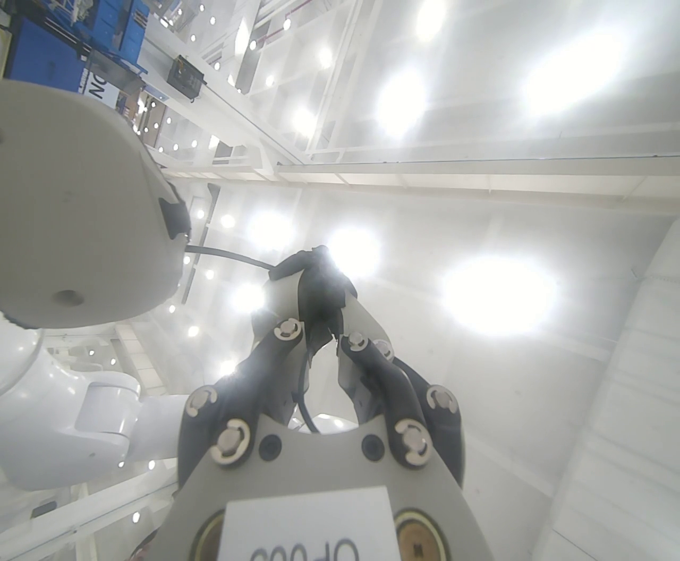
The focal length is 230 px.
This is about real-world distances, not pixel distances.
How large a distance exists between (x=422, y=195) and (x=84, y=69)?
6009mm

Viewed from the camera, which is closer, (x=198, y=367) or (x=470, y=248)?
(x=470, y=248)

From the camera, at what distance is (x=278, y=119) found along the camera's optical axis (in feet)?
19.368

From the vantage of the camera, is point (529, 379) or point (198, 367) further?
point (198, 367)

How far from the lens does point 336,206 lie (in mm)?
5442

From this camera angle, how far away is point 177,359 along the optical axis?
6.536m

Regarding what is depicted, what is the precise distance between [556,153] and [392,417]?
4866 millimetres

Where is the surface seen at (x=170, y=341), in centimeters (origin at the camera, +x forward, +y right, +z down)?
(695.0, -458.2, 184.6)

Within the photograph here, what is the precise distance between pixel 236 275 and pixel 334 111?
175.14 inches

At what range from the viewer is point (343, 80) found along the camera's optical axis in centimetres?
493.9

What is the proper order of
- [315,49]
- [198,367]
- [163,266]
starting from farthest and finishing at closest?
[198,367] > [315,49] > [163,266]

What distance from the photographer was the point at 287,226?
19.993 ft

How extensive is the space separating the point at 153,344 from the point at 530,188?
9.559 m

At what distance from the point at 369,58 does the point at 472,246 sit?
4.101 m

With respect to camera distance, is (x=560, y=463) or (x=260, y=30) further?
(x=260, y=30)

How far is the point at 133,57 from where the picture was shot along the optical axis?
12.423 feet

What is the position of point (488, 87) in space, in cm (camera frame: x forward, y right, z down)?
(361.1, 246.3, -291.9)

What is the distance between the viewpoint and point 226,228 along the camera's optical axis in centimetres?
713.4

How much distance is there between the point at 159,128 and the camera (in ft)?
20.169

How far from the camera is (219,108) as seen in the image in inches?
190.61

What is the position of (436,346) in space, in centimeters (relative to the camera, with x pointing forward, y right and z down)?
(457.8, 212.7, 129.9)

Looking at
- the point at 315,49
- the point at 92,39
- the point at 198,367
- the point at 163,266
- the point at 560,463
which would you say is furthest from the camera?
the point at 198,367

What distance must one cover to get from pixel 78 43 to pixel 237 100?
2335 millimetres
